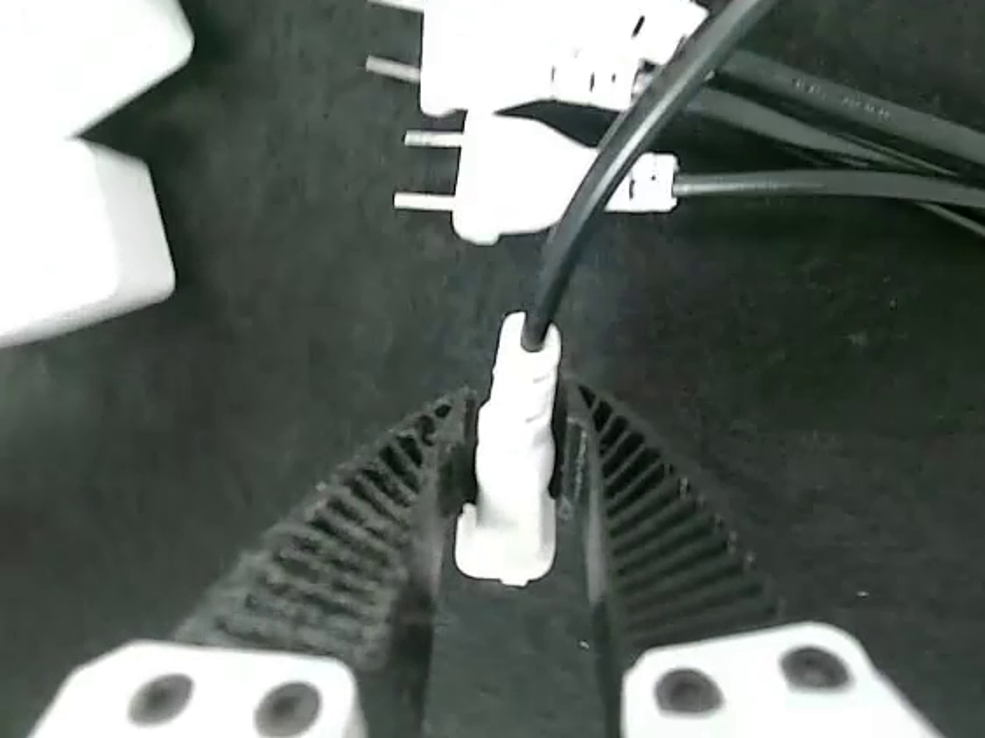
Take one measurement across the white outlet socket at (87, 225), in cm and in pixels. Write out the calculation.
Real size ≈ 3.4 cm
Edges: (87, 144), (87, 325)
Apparent size = 325 - 144 = 181 px
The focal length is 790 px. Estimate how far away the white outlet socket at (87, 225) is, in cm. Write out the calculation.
Depth = focal length * real size / apparent size = 790 * 3.4 / 181 = 14.8 cm
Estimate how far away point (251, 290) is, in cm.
16.8
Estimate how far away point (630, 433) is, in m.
0.118
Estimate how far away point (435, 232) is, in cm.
16.0
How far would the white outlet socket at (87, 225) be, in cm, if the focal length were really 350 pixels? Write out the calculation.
Depth = focal length * real size / apparent size = 350 * 3.4 / 181 = 6.6 cm
